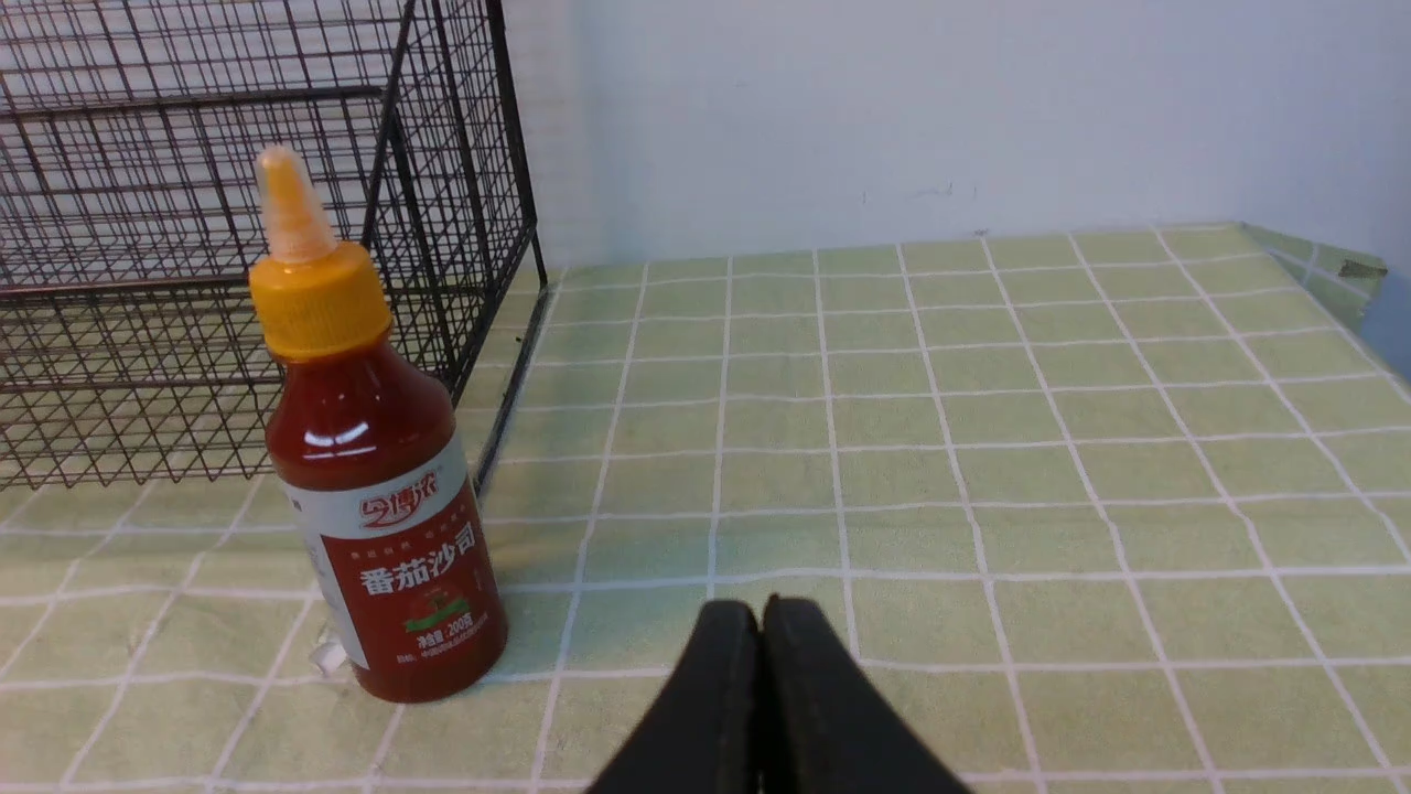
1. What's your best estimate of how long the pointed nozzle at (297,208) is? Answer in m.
It's 0.029 m long.
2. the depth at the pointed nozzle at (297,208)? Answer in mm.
The depth is 252 mm.
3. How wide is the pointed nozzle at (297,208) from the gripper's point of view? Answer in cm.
It measures about 1.5 cm.
